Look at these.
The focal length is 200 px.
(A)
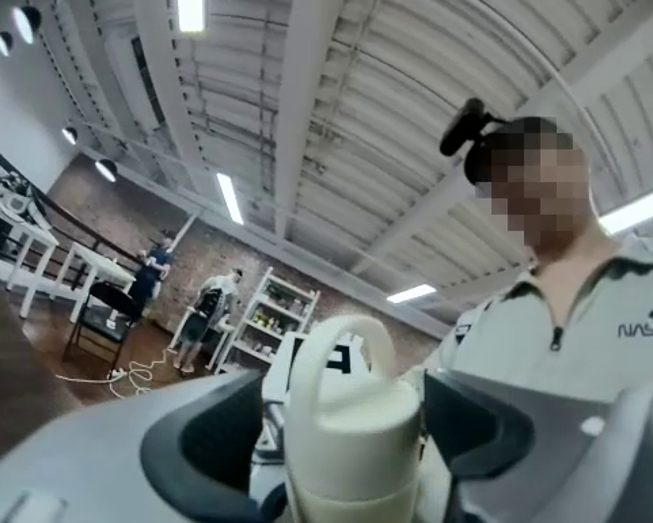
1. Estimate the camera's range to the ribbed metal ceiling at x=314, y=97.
1.58 m
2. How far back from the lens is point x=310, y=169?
2.48 m
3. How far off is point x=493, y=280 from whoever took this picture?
2.46 m
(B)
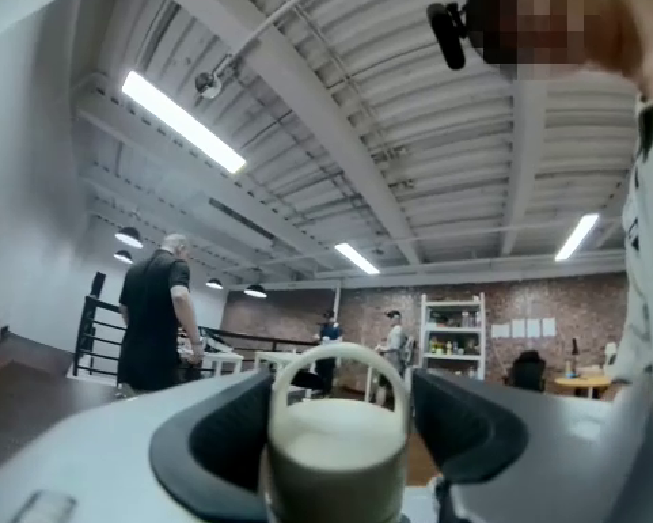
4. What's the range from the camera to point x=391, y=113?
1.54 m
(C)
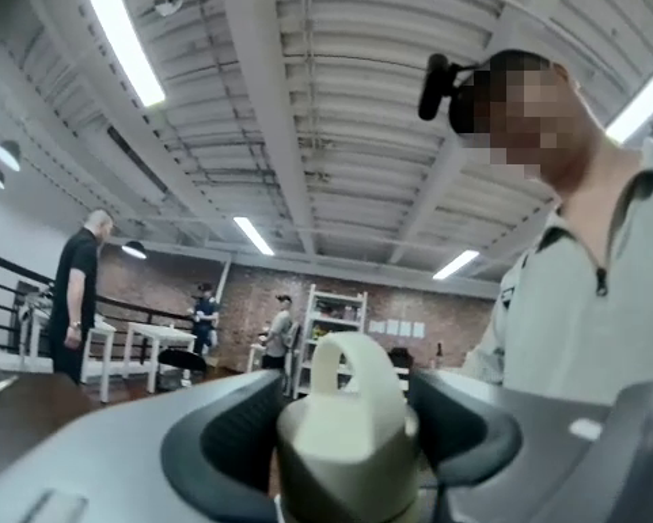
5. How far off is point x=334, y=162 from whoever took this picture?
2.19 m
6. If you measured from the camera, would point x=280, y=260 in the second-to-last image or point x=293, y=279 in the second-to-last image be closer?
point x=280, y=260 in the second-to-last image
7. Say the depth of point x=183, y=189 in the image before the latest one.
3.07 m
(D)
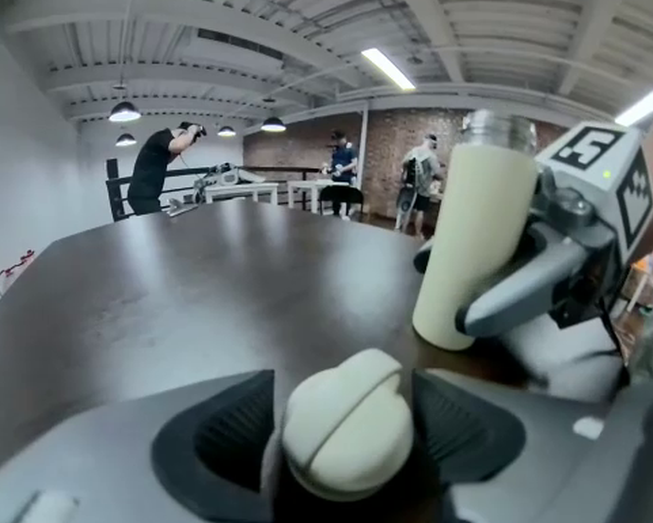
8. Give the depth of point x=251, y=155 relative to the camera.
6.52 m
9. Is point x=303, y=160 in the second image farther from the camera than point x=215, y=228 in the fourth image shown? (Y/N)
Y
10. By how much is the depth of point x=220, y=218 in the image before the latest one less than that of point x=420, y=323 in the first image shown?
0.70 m
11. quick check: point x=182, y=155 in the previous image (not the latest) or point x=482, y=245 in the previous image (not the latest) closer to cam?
point x=182, y=155 in the previous image (not the latest)
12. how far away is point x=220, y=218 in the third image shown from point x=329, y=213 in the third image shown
2.12 m
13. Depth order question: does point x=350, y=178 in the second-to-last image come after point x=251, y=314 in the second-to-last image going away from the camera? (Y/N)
N
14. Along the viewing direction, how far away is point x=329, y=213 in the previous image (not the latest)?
3.20 m
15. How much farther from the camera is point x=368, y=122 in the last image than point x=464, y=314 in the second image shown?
1.17 m
